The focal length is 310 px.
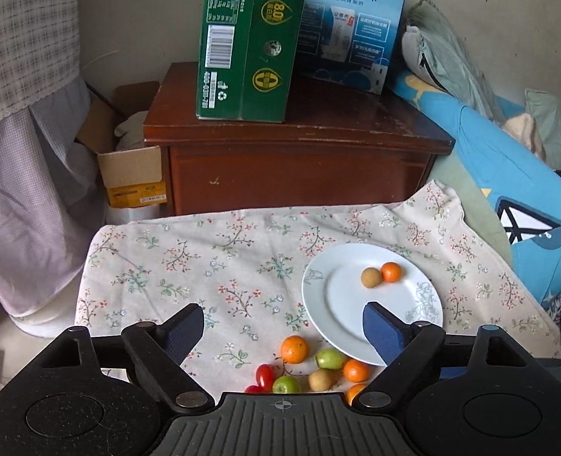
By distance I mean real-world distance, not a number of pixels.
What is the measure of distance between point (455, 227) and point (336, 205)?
0.692 feet

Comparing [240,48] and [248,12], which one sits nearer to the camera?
[248,12]

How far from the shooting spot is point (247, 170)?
0.45m

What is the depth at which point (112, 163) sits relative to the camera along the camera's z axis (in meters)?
0.51

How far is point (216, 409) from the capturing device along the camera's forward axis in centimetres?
5.8

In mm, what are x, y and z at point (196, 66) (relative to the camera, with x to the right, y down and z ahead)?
(-187, -359, 611)

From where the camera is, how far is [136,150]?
1.706 ft

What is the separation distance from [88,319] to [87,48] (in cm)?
66.0

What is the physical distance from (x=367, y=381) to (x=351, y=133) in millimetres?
329

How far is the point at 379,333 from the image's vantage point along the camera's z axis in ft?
0.38

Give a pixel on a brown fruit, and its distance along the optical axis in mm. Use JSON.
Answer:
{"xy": [370, 277], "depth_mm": 417}

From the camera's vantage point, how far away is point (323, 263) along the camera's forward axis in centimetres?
43.5

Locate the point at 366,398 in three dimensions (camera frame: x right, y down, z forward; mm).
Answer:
(19, 38, 60)

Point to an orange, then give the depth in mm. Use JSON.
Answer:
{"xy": [390, 271], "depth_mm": 424}

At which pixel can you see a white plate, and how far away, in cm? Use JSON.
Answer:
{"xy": [342, 304], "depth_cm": 39.5}

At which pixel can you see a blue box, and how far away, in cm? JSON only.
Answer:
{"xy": [350, 22], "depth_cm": 51.4}

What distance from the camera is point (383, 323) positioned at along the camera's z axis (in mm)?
114

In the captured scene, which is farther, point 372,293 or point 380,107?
point 380,107

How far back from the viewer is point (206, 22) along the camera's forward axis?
11.59 inches

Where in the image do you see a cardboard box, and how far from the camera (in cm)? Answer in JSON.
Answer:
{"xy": [132, 178], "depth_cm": 54.5}

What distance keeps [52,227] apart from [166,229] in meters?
0.24

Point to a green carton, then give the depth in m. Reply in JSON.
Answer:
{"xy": [247, 48], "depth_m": 0.321}
